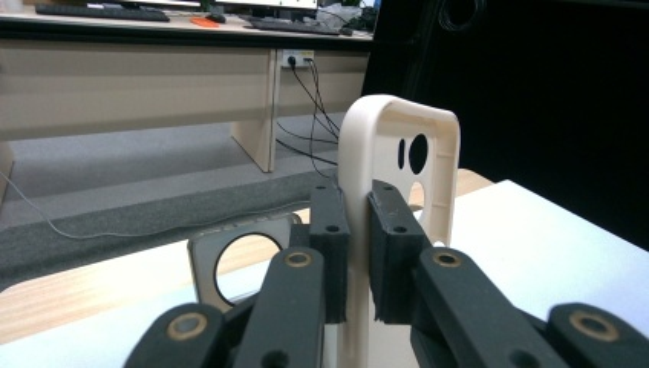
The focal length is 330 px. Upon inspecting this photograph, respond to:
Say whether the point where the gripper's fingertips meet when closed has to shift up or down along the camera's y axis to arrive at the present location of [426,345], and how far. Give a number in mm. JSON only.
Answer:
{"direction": "down", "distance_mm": 26}

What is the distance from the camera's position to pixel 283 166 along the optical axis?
1.998m

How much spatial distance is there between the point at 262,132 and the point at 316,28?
1.959ft

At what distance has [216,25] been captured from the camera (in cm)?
132.0

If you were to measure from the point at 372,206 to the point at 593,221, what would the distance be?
4.135ft

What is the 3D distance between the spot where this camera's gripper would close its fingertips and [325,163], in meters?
1.940

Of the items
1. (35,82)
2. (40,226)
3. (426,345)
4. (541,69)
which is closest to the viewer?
(426,345)

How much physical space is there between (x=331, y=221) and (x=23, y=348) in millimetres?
351

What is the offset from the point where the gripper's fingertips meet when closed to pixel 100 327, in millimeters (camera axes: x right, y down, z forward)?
(-218, 125, 192)

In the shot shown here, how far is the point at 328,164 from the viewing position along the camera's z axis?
2047 mm

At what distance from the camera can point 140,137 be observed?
6.977 feet

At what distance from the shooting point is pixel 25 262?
120.4cm

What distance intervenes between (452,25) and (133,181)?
5.402 ft

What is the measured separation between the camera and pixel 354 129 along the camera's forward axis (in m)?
0.096

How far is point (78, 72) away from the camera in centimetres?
124.9

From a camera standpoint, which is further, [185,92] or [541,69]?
[185,92]

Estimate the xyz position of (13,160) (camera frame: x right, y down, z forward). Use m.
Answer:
(-1.661, -0.128, 1.760)

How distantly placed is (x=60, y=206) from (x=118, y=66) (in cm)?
70.1

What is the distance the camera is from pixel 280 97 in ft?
5.532

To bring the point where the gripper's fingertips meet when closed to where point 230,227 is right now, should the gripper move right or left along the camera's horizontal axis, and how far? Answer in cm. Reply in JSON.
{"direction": "left", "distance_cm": 7.2}

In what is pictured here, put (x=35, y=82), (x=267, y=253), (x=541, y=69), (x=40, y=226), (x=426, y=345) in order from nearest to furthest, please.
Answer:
(x=426, y=345)
(x=267, y=253)
(x=541, y=69)
(x=35, y=82)
(x=40, y=226)

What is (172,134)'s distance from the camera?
221.4 centimetres

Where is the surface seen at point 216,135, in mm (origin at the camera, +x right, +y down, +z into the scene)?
(-732, -330, 2256)

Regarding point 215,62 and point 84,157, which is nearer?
point 215,62

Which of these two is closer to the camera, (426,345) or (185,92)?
(426,345)

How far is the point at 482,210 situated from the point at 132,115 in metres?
1.437

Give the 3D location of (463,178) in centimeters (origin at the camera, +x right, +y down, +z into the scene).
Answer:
(29.0, -1.2, 69.2)
